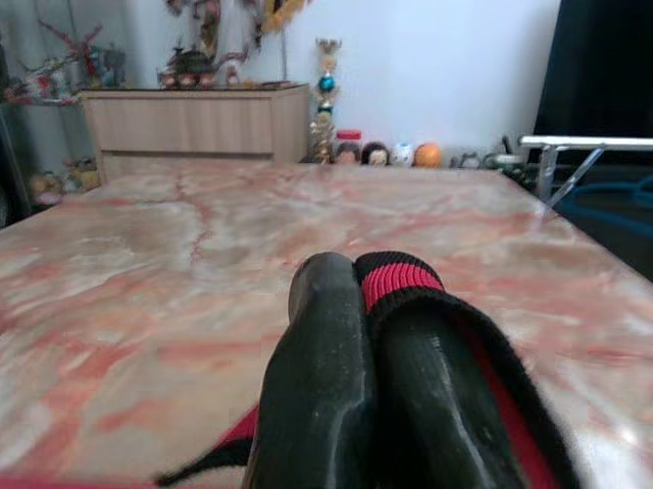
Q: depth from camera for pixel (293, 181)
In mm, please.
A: That's 873 mm.
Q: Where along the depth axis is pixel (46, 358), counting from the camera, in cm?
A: 33.7 cm from the camera.
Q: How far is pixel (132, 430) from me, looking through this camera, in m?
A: The camera is 0.268 m from pixel (132, 430).
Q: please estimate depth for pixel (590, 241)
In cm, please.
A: About 57.4 cm from the camera.
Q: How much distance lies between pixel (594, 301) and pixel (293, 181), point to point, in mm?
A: I get 601 mm.
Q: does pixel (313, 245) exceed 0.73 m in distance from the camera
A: No.
